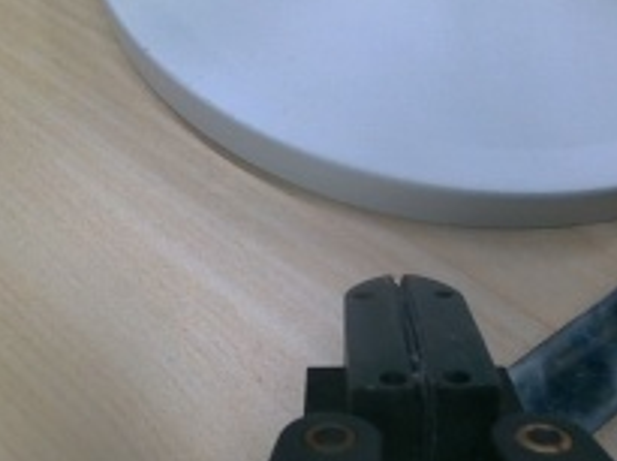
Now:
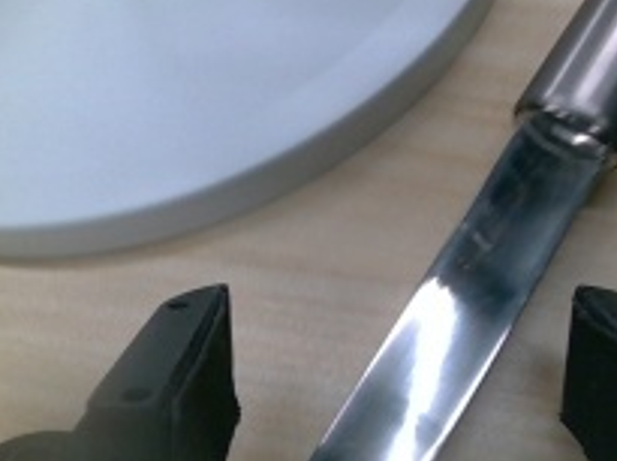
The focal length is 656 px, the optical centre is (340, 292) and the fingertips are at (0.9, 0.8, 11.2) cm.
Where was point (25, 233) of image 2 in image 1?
[285, 153]
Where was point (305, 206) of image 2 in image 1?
[533, 248]
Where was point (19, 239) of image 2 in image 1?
[278, 156]
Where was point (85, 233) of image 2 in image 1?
[337, 178]
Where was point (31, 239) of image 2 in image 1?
[287, 161]
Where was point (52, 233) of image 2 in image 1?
[309, 164]
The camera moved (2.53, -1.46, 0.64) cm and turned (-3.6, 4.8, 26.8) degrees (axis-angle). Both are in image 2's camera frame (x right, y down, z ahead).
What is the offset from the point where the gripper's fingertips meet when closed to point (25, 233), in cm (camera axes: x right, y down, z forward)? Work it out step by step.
Same point in image 1: (285, 153)
Lens distortion: small
Without the rotation = (285, 153) rotated by (3.6, -4.8, -26.8) degrees = (162, 162)
Parallax in x = 162 - 25 = 137 px
Pixels from centre = 162 - 340 = -178 px
Depth = (focal length * move right - pixels from centre * move ahead) / parallax = (656 * 2.53 - (-178) * 0.64) / 137 = (1659.68 - (-113.92)) / 137 = 1773.6 / 137 = 12.9 cm
Right of the camera = (x - centre x) * depth / focal length = (25 - 340) * 12.9 / 656 = -6.2 cm
Down from the camera = (y - centre y) * depth / focal length = (233 - 292) * 12.9 / 656 = -1.2 cm
Offset = (right, down, depth) - fingertips = (-6.2, -1.2, 12.9) - (0.9, 0.8, 11.2) = (-7.1, -2.0, 1.7) cm
If I closed now, would that point be between the fingertips? no
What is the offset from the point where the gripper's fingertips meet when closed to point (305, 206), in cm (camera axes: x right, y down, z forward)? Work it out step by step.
Same point in image 1: (533, 248)
Lens distortion: small
Without the rotation = (533, 248) rotated by (3.6, -4.8, -26.8) degrees = (429, 140)
Parallax in x = 429 - 305 = 124 px
Pixels from centre = 429 - 340 = 89 px
Depth = (focal length * move right - pixels from centre * move ahead) / parallax = (656 * 2.53 - 89 * 0.64) / 124 = (1659.68 - 56.96) / 124 = 1602.72 / 124 = 12.9 cm
Right of the camera = (x - centre x) * depth / focal length = (305 - 340) * 12.9 / 656 = -0.7 cm
Down from the camera = (y - centre y) * depth / focal length = (206 - 292) * 12.9 / 656 = -1.7 cm
Offset = (right, down, depth) - fingertips = (-0.7, -1.7, 12.9) - (0.9, 0.8, 11.2) = (-1.6, -2.5, 1.7) cm
If I closed now, would that point be between the fingertips? no
